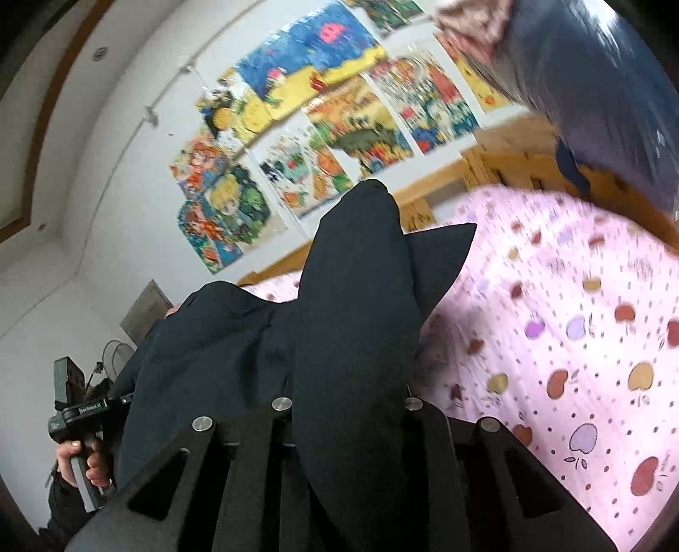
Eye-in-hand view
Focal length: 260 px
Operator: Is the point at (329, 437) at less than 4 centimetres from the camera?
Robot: nope
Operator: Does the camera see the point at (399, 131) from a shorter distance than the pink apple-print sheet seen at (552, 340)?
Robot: nope
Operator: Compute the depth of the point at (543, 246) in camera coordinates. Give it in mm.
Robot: roughly 200 millimetres
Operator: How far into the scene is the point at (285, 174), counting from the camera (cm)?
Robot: roughly 93.1 centimetres
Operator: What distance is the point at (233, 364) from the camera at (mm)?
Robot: roughly 156 millimetres
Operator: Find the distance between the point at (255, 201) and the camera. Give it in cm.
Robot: roughly 100.1 centimetres
